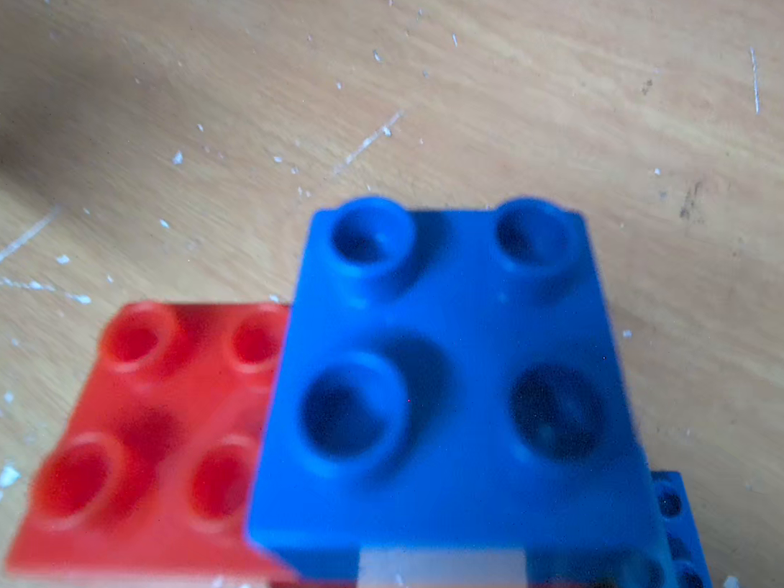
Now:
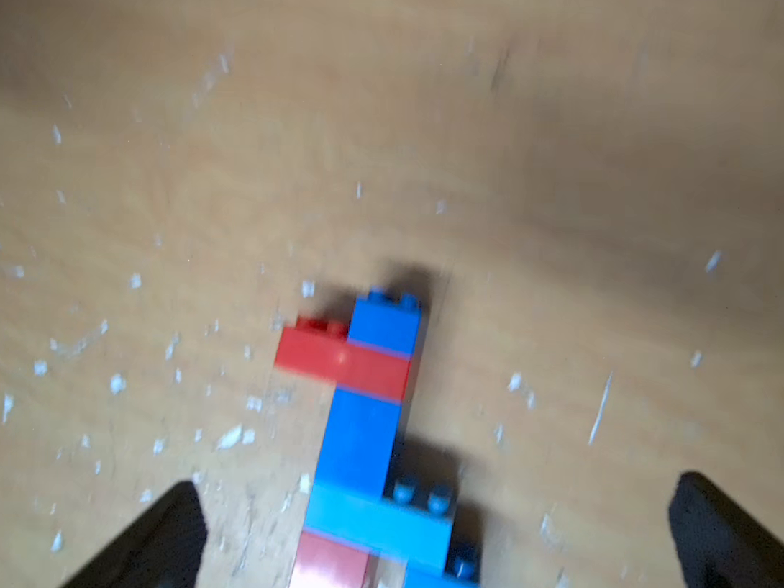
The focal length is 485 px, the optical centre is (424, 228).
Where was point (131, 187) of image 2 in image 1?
[253, 230]
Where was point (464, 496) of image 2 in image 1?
out of view
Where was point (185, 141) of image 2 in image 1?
[329, 195]
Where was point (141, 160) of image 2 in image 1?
[271, 203]
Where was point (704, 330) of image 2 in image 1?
out of view
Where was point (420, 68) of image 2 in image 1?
[603, 181]
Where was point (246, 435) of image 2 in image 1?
out of view
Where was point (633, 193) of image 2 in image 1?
out of view
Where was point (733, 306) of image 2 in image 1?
out of view
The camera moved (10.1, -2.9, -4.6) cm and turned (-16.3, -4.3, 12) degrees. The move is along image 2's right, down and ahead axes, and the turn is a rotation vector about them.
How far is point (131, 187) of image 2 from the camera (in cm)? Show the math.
In image 1: (253, 230)
Lens distortion: small
Without the rotation = (253, 230) rotated by (16.3, 4.3, -12) degrees = (278, 124)
Disparity in x = 278 - 131 = 147 px
Pixels from centre = 278 - 424 = -146 px
Depth = (focal length × move right - pixels from centre × move ahead) / disparity = (485 × 10.1 - (-146) × (-4.6)) / 147 = (4898.5 - 671.6) / 147 = 4226.9 / 147 = 28.8 cm
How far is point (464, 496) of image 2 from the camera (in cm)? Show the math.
In image 1: out of view, so can't triangulate
Depth ≈ 23.3 cm
